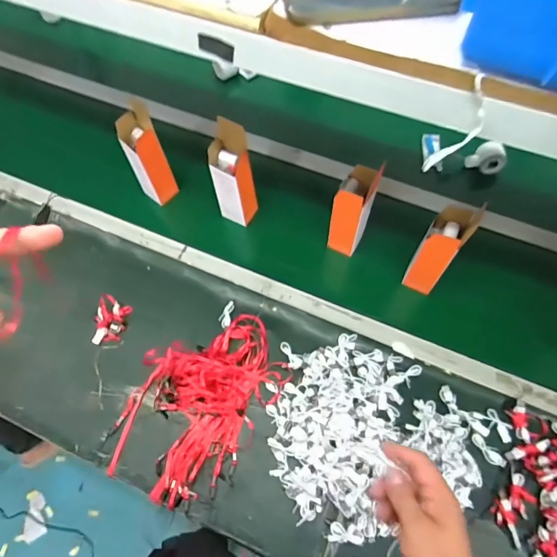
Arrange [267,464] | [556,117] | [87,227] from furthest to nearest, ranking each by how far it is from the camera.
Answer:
[87,227], [267,464], [556,117]

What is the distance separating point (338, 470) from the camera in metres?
0.670

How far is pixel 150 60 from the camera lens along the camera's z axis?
1.167m

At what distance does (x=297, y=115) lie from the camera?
1.178 m

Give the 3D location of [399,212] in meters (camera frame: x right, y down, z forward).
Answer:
(0.312, -0.169, 1.062)

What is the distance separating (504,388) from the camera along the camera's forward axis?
0.761 meters

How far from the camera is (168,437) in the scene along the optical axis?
73.0 cm

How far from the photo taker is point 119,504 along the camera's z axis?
4.485ft

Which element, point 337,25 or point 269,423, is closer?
point 337,25

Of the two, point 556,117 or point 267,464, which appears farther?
point 267,464

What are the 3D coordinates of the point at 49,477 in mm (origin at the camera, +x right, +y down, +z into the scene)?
(-772, 671, 1393)

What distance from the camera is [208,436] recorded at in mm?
723

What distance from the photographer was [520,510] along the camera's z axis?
654mm

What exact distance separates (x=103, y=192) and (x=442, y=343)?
50.03 inches

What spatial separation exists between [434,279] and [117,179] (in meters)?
0.862

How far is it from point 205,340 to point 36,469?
3.404 ft

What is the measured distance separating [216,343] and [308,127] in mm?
713

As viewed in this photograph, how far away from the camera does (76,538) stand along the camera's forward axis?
1324 millimetres

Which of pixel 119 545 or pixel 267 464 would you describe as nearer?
pixel 267 464

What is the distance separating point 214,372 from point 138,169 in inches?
18.25

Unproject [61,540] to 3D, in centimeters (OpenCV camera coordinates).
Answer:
(-69.9, 84.4, 133.3)

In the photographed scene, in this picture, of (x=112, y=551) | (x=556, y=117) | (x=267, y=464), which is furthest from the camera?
(x=112, y=551)

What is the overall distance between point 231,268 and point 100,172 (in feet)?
1.784
